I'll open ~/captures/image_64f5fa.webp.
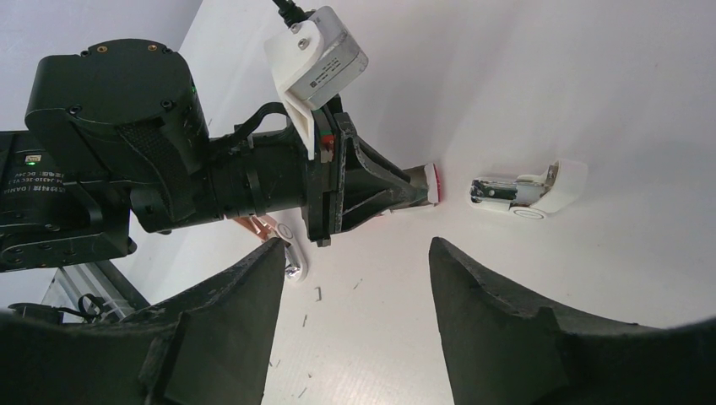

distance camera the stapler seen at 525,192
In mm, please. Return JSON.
{"answer_mm": 264}
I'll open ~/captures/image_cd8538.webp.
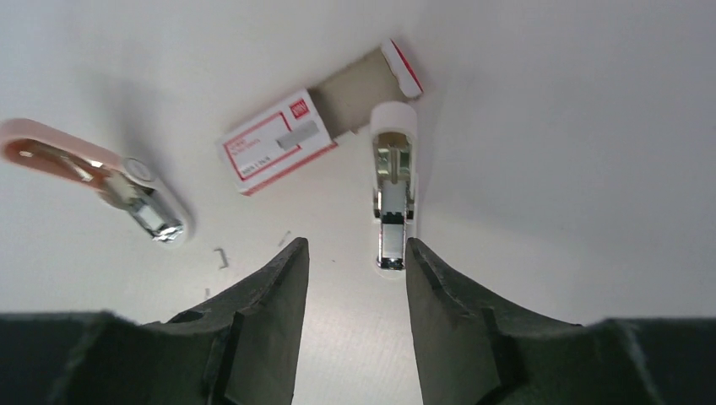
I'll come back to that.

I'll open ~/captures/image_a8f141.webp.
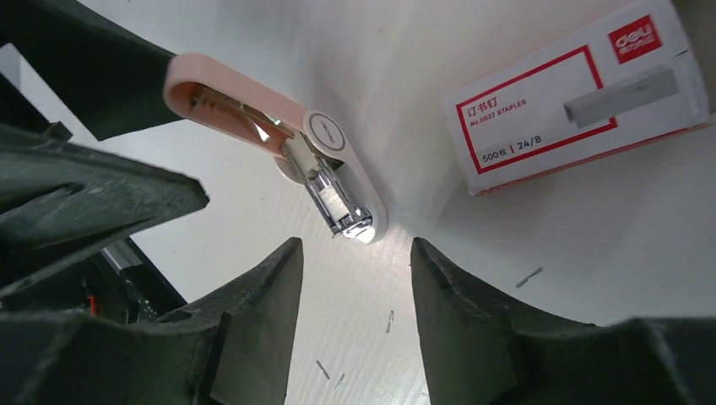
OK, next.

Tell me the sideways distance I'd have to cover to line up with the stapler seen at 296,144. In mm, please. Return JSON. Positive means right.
{"right_mm": -28}
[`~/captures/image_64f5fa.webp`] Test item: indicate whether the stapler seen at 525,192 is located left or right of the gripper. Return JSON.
{"answer": "right"}
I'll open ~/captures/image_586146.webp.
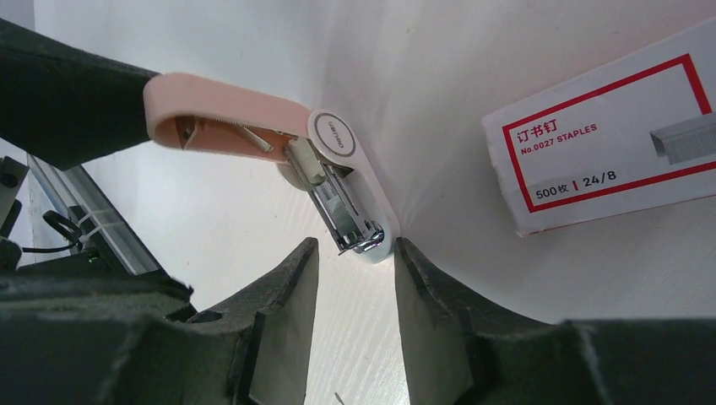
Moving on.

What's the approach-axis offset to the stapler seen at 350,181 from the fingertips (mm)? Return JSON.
{"answer_mm": 16}
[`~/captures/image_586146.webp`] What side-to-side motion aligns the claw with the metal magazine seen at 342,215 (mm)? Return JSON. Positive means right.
{"right_mm": -5}
